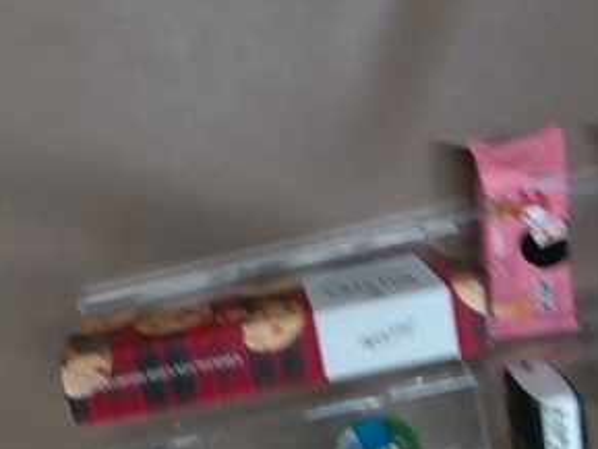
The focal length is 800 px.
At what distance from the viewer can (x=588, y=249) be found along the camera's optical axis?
567 millimetres

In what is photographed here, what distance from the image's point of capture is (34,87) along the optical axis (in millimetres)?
515

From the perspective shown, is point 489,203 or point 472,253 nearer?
point 489,203

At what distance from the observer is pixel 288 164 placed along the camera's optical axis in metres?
0.54

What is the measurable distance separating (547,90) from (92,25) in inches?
11.92

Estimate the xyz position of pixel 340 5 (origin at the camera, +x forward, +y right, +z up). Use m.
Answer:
(0.529, 0.026, 0.143)

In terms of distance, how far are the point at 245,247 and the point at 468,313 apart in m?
0.16

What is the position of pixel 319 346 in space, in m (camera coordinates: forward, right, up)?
(0.443, 0.010, -0.067)

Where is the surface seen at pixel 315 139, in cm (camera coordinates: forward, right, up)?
(53.9, 1.0, 5.6)

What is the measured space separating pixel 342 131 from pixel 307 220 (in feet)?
0.21

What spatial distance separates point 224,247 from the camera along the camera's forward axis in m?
0.54

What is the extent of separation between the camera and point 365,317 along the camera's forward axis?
0.44 metres

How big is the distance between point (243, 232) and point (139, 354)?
0.449ft

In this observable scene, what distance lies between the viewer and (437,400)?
1.817 feet

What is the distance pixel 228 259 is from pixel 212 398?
0.13 m

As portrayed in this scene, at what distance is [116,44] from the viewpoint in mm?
517

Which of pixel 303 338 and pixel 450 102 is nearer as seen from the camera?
pixel 303 338

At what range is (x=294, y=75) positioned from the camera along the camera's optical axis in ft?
1.75

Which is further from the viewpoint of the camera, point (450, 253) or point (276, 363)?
point (450, 253)

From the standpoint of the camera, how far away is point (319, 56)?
532 millimetres

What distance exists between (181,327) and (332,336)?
3.43 inches

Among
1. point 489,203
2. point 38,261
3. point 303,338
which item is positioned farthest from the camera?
point 38,261

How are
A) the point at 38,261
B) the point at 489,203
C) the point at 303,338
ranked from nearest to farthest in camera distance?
the point at 303,338 < the point at 489,203 < the point at 38,261
